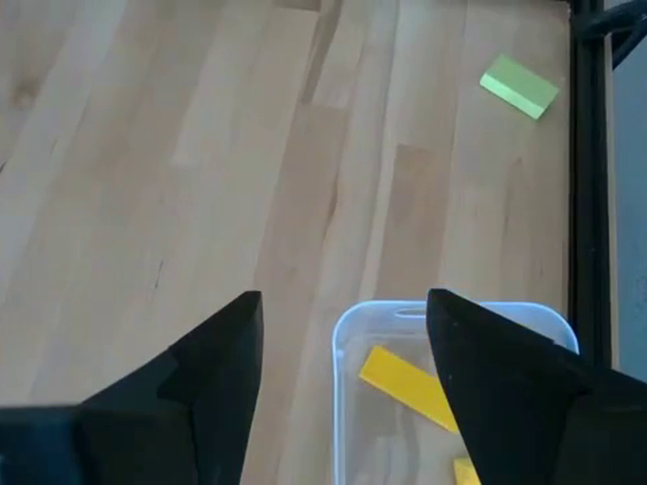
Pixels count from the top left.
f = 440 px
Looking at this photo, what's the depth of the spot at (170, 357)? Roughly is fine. approx. 7 centimeters
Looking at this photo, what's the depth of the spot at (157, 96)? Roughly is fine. approx. 39 centimeters
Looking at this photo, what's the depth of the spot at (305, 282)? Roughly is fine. approx. 34 centimeters
